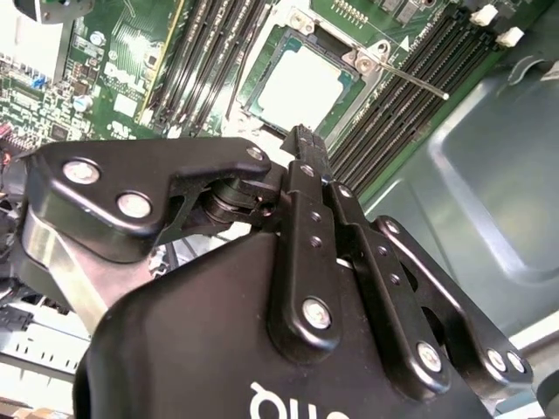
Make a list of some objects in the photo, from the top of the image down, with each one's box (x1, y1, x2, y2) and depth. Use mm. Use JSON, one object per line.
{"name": "green motherboard", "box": [0, 0, 551, 198], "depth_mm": 215}
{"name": "black memory slot", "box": [180, 0, 243, 117], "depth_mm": 200}
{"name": "black memory slot", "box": [151, 0, 214, 113], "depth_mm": 209}
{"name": "black memory slot", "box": [169, 2, 221, 123], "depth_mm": 210}
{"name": "black memory slot", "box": [225, 7, 273, 120], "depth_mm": 203}
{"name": "black memory slot", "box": [340, 31, 478, 182], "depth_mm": 212}
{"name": "black memory slot", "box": [335, 31, 464, 173], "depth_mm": 227}
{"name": "black memory slot", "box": [346, 37, 481, 184], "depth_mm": 247}
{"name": "black memory slot", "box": [353, 46, 491, 194], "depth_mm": 210}

